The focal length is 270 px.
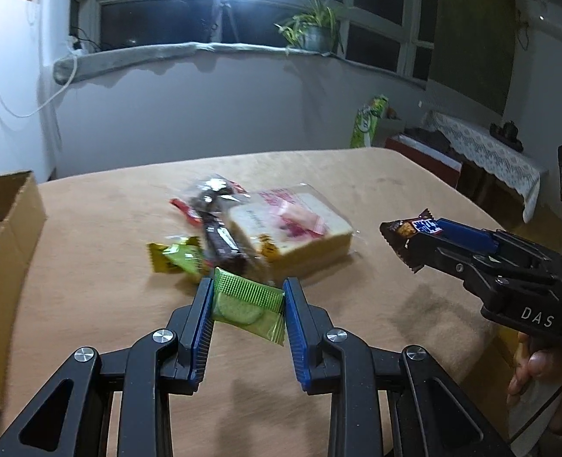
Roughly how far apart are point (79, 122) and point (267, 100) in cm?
59.1

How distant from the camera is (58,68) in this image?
0.424 metres

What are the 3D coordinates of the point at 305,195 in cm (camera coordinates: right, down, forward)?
(2.5, -3.4, 27.4)

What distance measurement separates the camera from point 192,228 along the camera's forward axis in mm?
263

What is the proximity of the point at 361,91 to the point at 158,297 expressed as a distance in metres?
1.046

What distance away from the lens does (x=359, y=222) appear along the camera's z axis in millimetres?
315

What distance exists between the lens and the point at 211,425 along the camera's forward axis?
0.121 m

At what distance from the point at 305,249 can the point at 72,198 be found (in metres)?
0.299

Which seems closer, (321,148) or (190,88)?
(190,88)

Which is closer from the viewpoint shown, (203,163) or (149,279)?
(149,279)

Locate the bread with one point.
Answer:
[298, 232]

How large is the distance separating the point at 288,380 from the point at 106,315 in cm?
14.0

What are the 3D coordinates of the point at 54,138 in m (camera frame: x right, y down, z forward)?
(-0.643, -0.257, 0.525)

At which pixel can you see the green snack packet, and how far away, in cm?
(246,310), 10.5 cm

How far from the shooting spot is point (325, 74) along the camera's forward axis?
2.721 feet

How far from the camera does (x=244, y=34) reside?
1.234 m

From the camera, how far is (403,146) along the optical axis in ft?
2.872

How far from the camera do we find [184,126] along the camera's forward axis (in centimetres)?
72.0
